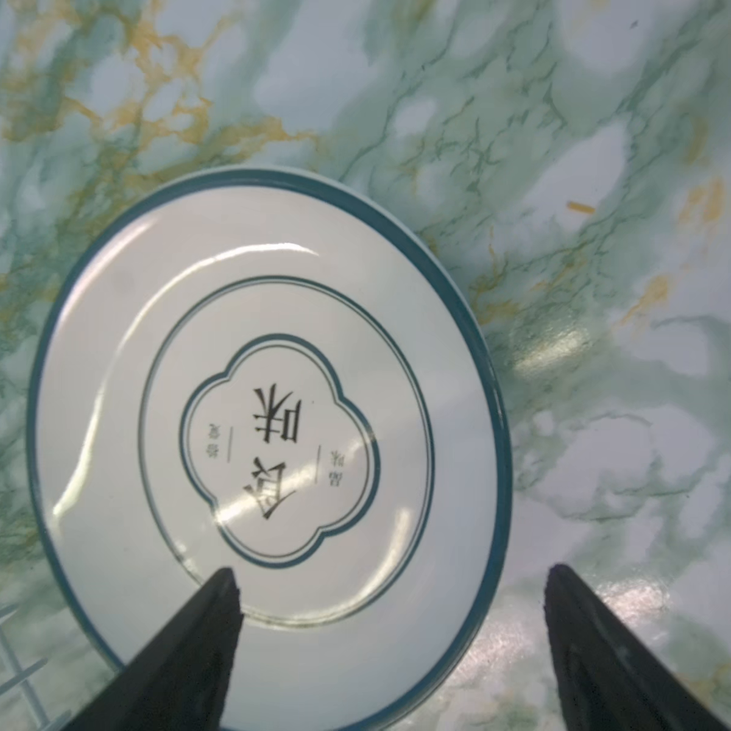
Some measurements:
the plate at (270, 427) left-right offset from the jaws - left: 4.3 cm
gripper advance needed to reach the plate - 6.2 cm
